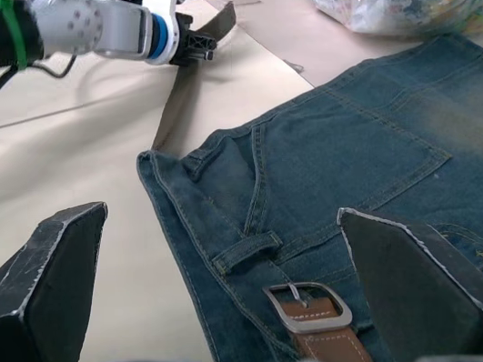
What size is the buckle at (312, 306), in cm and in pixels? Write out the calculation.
Actual span ≈ 3.6 cm
Edge pixels: (277, 311), (343, 302)
Apparent span = √((343 − 277)² + (311 − 302)²) = 67 px
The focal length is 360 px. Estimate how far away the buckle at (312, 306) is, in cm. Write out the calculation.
Depth = focal length × actual span / apparent span = 360 × 3.6 / 67 = 19.3 cm
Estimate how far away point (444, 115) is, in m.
0.341
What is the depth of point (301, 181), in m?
0.290
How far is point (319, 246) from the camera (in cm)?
24.3
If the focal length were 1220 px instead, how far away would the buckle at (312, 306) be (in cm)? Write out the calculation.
Depth = focal length × actual span / apparent span = 1220 × 3.6 / 67 = 65.6 cm
